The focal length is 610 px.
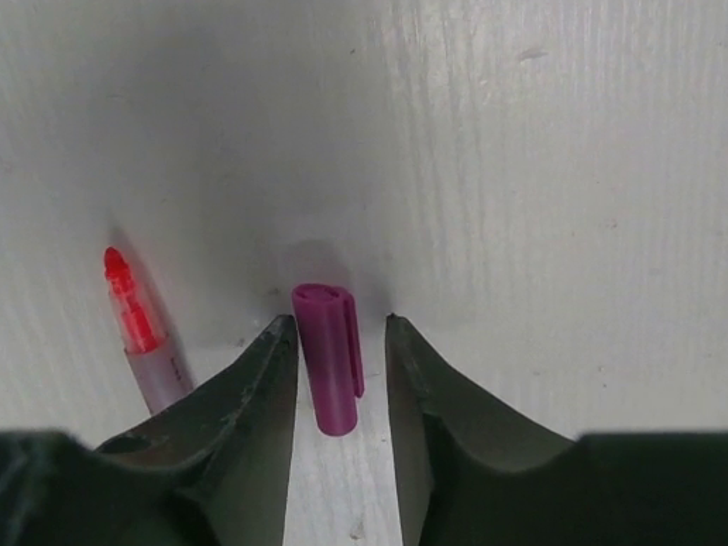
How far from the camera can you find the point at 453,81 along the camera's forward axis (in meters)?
0.131

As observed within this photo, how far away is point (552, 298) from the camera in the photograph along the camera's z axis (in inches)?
6.23

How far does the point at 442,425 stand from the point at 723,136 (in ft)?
0.358

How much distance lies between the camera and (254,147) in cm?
13.3

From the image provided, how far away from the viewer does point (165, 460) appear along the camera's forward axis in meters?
0.067

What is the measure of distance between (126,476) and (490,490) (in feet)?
0.086

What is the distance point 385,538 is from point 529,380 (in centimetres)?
6.9

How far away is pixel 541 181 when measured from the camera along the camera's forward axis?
14.3 cm

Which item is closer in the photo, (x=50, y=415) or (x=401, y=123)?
(x=401, y=123)

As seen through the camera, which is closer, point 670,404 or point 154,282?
point 154,282

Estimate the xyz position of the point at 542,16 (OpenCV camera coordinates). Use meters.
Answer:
(0.037, -0.054, 0.127)

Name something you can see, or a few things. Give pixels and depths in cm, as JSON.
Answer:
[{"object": "magenta cap", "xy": [328, 361], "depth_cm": 15.0}]

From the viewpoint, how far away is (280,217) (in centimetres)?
14.1

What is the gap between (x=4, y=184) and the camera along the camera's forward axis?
0.431 feet

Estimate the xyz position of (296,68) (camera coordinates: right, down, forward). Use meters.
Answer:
(-0.014, -0.043, 0.127)

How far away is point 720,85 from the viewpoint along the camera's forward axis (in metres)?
0.138

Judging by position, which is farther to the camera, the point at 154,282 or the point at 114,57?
the point at 154,282

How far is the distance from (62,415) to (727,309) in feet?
0.589
